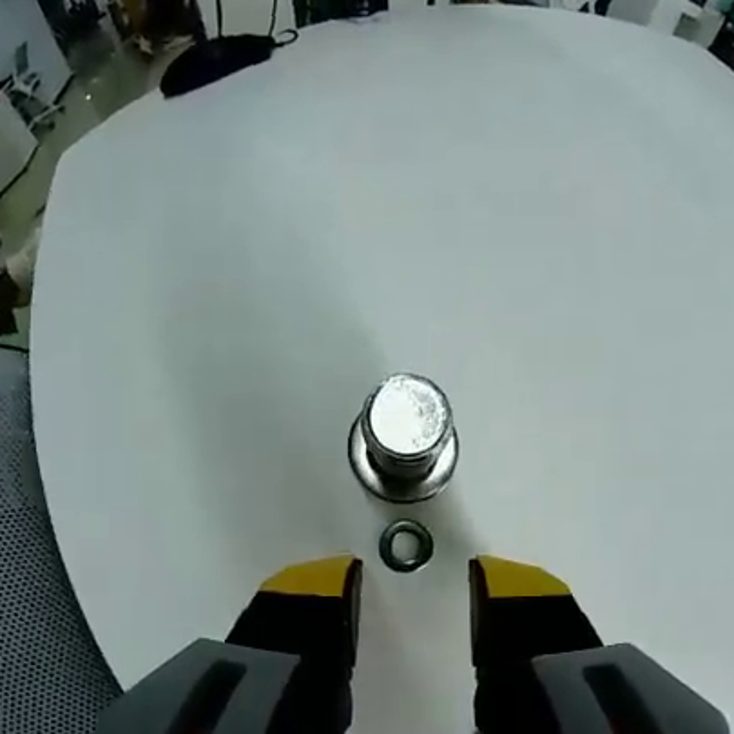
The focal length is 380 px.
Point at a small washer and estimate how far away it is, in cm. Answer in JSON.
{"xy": [406, 544], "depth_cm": 13.3}
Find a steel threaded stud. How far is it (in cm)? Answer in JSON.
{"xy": [406, 434], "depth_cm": 7.7}
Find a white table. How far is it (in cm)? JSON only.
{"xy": [624, 249], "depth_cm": 17.1}
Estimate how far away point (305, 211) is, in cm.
17.6
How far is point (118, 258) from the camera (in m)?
0.173
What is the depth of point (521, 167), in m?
0.187
